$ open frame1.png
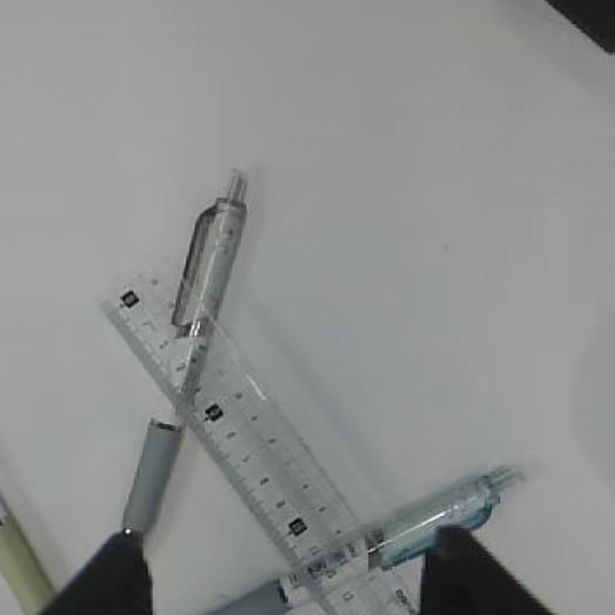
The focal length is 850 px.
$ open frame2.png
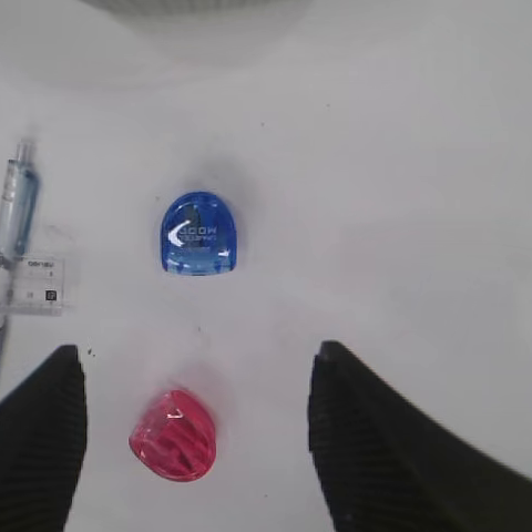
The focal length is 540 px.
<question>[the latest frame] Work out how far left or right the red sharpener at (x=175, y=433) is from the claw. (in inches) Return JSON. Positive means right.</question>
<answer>{"right_in": -0.3}</answer>
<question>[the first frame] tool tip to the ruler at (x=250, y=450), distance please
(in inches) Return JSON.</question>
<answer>{"estimate_in": 7.3}</answer>
